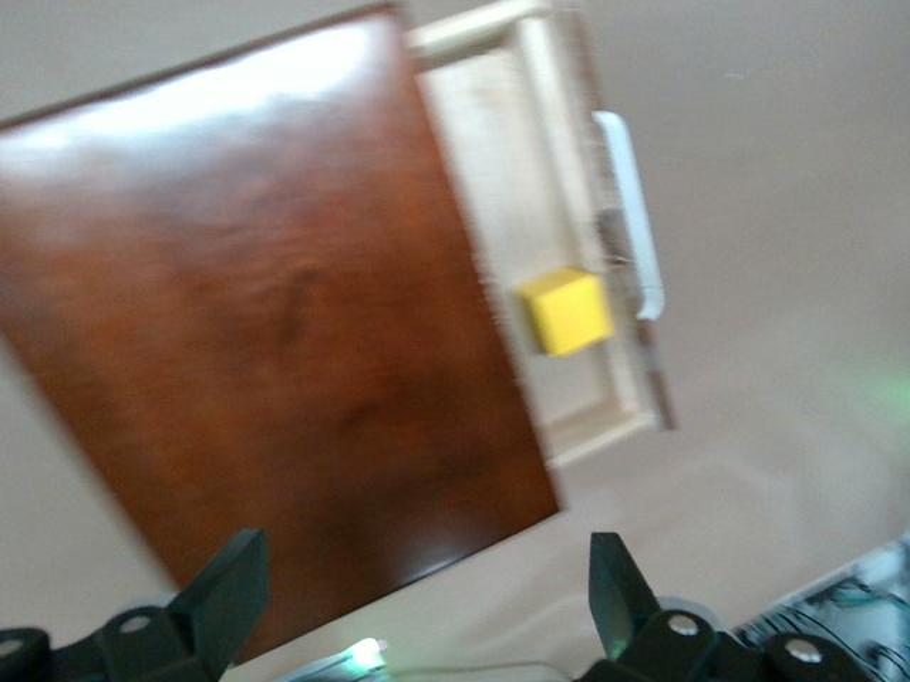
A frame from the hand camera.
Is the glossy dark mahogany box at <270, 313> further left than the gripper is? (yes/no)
yes
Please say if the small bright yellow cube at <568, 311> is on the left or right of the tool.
The answer is right.
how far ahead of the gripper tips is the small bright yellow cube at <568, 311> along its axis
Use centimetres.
It's 25.5 centimetres.
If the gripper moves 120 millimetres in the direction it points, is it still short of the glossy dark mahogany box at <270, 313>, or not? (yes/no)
yes
